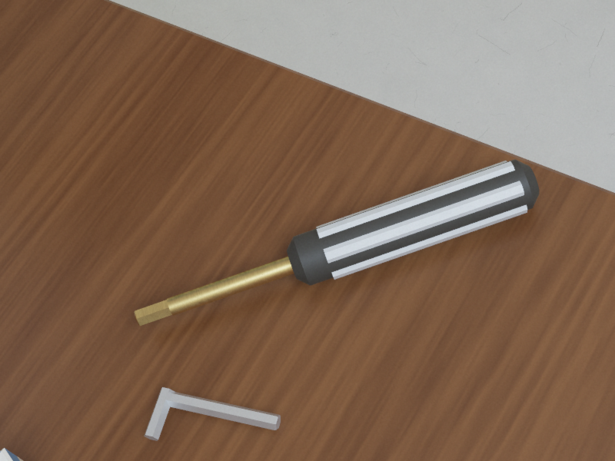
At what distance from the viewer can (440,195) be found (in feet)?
0.918

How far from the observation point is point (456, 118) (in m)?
1.041

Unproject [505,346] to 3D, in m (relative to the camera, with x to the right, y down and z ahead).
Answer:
(0.053, 0.031, 0.271)

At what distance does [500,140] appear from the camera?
101.8 centimetres

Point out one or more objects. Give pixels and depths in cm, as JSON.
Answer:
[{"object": "screwdriver", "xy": [379, 233], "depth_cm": 27.8}]

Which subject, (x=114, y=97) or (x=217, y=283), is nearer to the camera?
(x=217, y=283)

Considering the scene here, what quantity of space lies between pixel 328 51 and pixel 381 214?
33.84 inches

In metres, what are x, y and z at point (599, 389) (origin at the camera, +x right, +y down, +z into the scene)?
(0.075, 0.041, 0.260)

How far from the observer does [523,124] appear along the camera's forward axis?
1021 millimetres

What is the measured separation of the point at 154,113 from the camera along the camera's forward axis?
334 millimetres

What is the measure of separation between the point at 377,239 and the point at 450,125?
77.8 cm

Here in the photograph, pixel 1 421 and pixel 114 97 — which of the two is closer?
pixel 1 421

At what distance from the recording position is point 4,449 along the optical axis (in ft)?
0.824

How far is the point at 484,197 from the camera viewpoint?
27.7 centimetres

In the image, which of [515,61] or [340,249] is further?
[515,61]

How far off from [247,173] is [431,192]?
64 mm

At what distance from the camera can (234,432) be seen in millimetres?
274

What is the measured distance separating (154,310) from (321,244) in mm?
51
